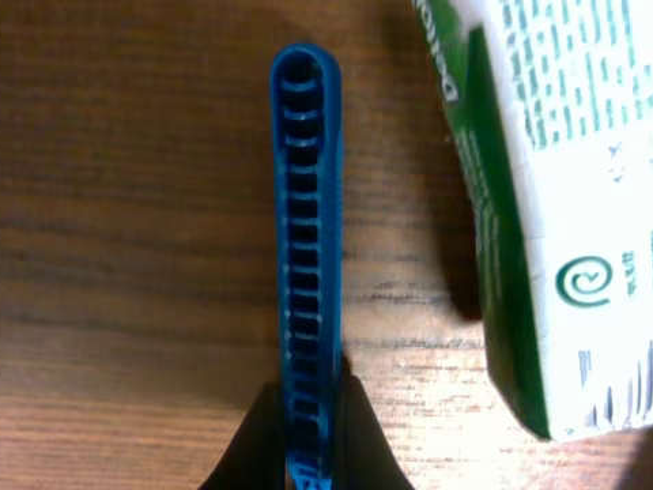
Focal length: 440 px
Q1. Find the distance between the green-and-white packet at x=595, y=204 and the camera. (in mm) No need to be exact.
A1. 56

Q2. How far does the camera sit from the blue comb at x=306, y=204? (in mm) No need to be exact.
A2. 82

Q3. The point at x=216, y=428 vs the point at x=283, y=112: is the first one farther from the camera? (yes/no)
A3. yes

Q4. Could you work out the distance between the blue comb at x=306, y=204 and the point at x=283, y=112? (in mm) No need to be exact.
A4. 17

